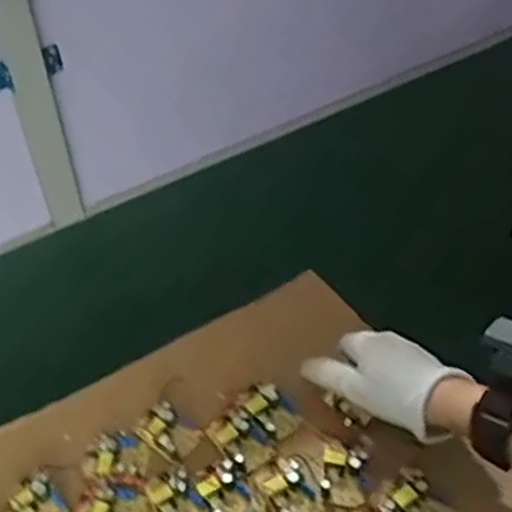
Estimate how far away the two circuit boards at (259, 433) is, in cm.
58.1
